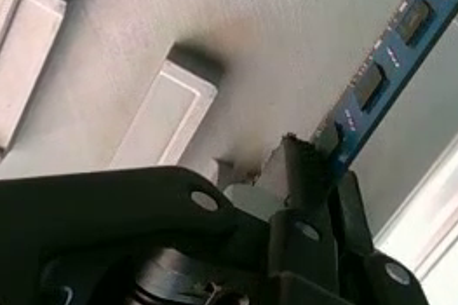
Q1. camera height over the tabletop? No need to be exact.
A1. approx. 8 in

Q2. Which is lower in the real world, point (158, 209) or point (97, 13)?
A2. point (97, 13)

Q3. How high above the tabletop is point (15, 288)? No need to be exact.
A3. approx. 5 in

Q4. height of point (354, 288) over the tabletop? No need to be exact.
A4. approx. 4 in

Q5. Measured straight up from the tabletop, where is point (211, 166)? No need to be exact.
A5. approx. 0 in

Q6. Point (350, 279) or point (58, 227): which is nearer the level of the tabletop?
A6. point (350, 279)

